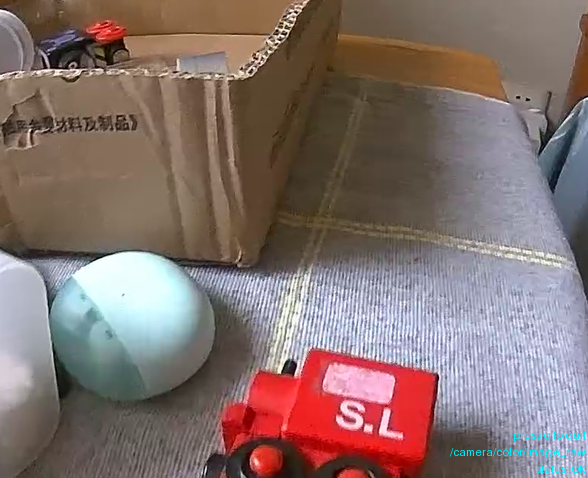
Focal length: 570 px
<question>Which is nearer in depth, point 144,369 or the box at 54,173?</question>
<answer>point 144,369</answer>
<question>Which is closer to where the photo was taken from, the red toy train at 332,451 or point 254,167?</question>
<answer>red toy train at 332,451</answer>
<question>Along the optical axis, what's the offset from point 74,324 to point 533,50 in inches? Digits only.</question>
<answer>26.7</answer>
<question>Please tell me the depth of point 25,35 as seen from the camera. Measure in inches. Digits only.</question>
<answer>12.4</answer>
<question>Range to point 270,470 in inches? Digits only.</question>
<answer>4.6</answer>
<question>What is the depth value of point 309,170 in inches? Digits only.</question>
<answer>10.7</answer>
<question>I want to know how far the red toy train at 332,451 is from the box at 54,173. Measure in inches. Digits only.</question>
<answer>5.4</answer>
